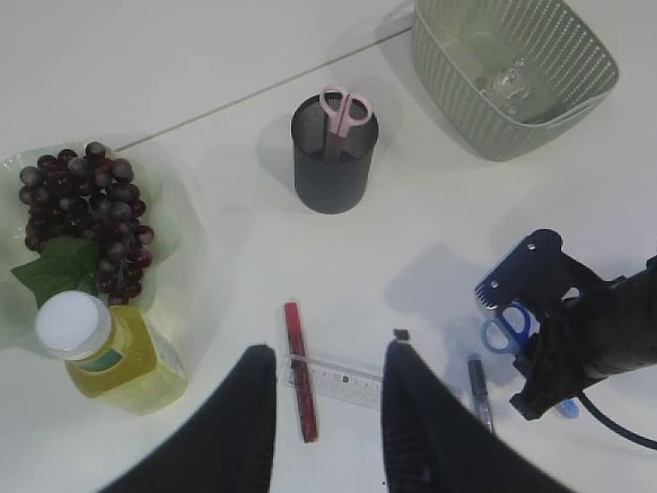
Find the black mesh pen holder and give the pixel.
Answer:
(333, 166)

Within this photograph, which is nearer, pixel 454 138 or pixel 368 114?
pixel 368 114

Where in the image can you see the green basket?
(511,109)

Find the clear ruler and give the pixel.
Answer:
(348, 381)

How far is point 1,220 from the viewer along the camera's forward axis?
1.826 feet

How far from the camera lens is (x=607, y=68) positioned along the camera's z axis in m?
0.585

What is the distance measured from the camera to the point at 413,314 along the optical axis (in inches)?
22.05

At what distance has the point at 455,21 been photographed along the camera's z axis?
68.1 centimetres

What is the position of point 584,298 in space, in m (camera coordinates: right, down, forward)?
(0.181, 0.037, 0.399)

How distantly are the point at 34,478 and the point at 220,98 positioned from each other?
0.434 meters

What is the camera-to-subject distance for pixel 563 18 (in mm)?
617

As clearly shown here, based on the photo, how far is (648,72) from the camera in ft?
2.275

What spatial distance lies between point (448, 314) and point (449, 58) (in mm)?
264

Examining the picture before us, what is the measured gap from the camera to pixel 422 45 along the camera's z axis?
0.626 m

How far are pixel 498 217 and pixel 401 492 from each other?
54.0cm

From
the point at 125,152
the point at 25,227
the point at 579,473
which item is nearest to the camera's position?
the point at 579,473

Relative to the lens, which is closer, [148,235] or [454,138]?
[148,235]

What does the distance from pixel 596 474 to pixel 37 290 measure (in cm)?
52.2

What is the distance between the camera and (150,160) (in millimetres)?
620

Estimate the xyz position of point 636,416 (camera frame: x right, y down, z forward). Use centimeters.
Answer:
(28.7, 15.9, 53.0)
